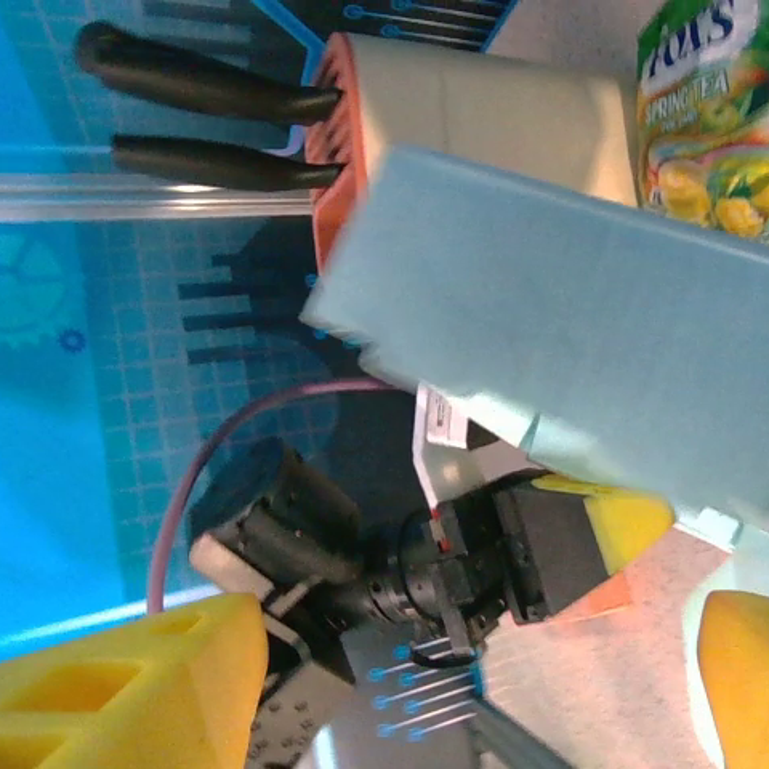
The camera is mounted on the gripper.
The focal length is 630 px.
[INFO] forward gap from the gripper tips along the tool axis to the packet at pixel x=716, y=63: 27.2 cm.
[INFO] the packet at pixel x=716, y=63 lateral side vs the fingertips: Right.
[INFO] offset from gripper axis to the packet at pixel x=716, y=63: Right by 11.6 cm, up by 8.1 cm.
